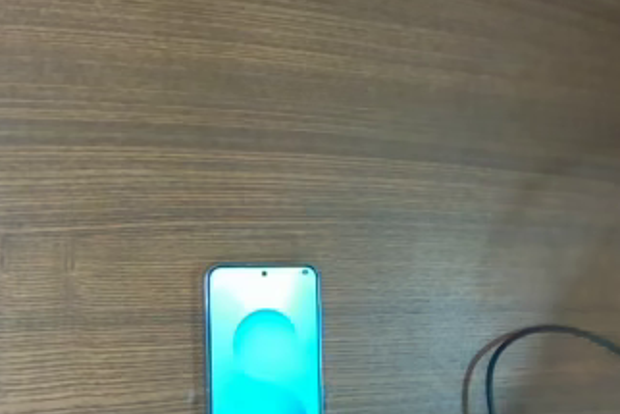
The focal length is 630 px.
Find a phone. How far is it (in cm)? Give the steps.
Position in the image: (264, 295)
Endpoints: (208, 393), (322, 391)
Apparent size = sqrt((322 - 208)^2 + (393 - 391)^2) = 114 px
Physical size ≈ 6.9 cm
Depth = focal length * physical size / apparent size = 630 * 6.9 / 114 = 38.1 cm
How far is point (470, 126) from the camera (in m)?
0.436
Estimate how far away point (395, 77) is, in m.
0.418
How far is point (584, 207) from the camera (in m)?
0.467
